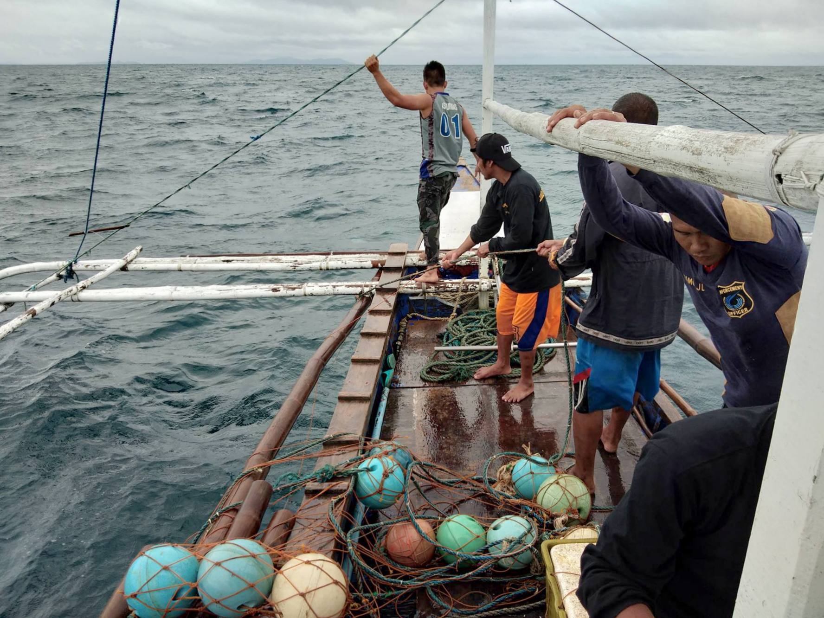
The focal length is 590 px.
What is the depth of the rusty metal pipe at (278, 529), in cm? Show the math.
Opposite edges: (287, 509), (270, 547)
Physical span ~ 19.6 cm
Span in the image = sqrt((287 - 270)**2 + (547 - 509)**2) = 42 px
Depth = focal length * physical span / span in the image = 590 * 19.6 / 42 = 275.3 cm
